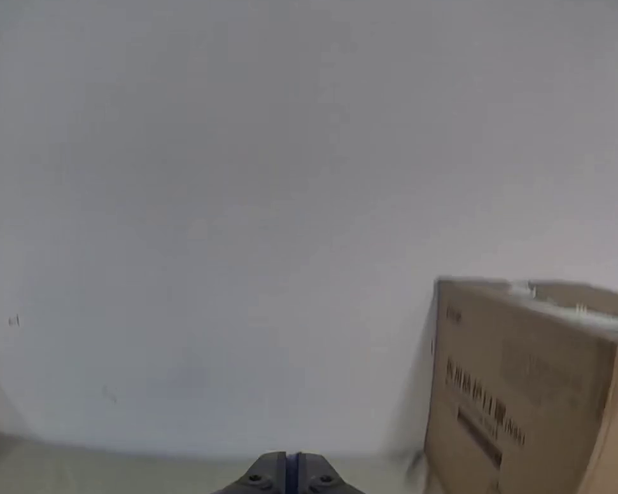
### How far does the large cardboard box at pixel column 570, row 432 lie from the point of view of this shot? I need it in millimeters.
369mm

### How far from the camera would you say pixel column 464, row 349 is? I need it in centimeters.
75.8cm

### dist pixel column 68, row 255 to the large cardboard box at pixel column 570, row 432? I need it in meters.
1.178m

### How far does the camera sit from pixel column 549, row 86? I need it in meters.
0.917m

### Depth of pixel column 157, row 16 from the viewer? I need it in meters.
0.875m

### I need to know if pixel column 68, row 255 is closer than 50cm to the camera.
no

